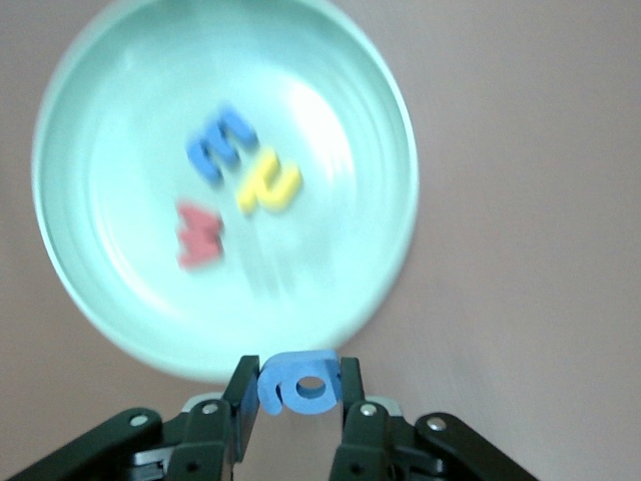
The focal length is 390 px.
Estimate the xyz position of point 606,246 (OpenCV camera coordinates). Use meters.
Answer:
(0.147, 0.001, 0.200)

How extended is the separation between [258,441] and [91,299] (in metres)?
0.12

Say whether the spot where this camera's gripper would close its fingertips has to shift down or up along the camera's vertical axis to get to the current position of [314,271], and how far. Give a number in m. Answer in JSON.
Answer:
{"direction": "up", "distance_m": 0.048}

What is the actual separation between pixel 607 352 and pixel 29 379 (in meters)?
0.34

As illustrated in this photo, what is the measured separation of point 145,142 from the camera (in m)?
0.22

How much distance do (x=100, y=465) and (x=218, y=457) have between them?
1.17 inches

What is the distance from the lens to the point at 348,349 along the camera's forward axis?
218mm

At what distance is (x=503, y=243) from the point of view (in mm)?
205

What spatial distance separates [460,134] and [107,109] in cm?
19.5

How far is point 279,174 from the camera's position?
8.32 inches

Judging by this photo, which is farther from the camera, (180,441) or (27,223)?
(27,223)

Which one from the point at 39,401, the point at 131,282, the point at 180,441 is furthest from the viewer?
the point at 39,401

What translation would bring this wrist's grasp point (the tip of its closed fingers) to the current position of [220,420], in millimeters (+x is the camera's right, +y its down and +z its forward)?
(-19, -11, -52)

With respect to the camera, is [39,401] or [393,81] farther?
[39,401]

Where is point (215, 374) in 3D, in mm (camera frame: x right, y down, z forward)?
(-55, 67, 199)

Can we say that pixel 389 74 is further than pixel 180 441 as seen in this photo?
Yes

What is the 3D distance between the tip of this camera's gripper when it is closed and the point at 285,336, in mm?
45

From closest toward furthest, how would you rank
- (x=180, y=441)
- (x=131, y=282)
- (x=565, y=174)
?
(x=180, y=441)
(x=565, y=174)
(x=131, y=282)

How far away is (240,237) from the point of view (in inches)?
8.53

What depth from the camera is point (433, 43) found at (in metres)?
0.20

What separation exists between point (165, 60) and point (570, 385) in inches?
11.09

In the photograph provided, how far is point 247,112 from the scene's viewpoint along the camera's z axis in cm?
21.3

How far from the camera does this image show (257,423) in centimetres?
22.7

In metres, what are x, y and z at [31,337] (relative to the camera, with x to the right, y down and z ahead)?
(-0.183, 0.058, 0.242)

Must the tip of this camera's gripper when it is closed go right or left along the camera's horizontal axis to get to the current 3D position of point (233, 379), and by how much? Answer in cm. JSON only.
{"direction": "left", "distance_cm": 2.2}

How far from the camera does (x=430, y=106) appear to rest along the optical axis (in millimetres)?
205

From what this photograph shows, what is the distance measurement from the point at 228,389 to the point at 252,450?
120 mm
